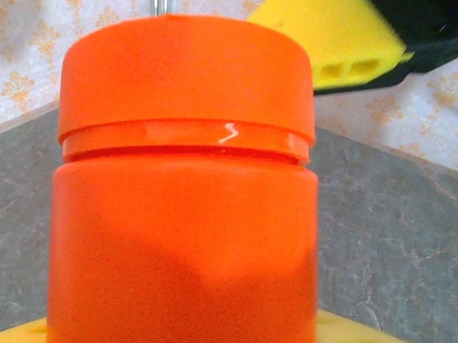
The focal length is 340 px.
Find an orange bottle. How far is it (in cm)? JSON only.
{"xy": [182, 293], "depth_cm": 5.3}
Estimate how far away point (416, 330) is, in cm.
32.3
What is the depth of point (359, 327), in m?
0.072
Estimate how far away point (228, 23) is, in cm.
5.4
